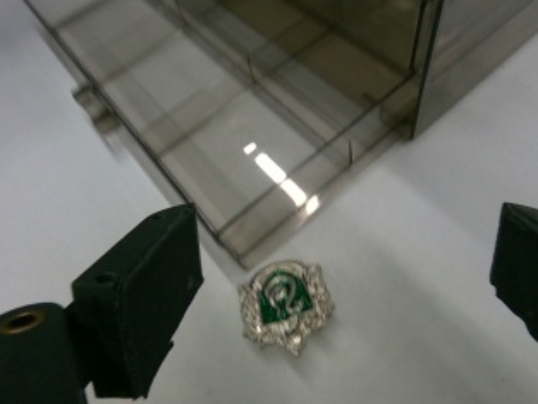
> i wonder if the brooch is wider than 10 millimetres
Yes or no?
Yes.
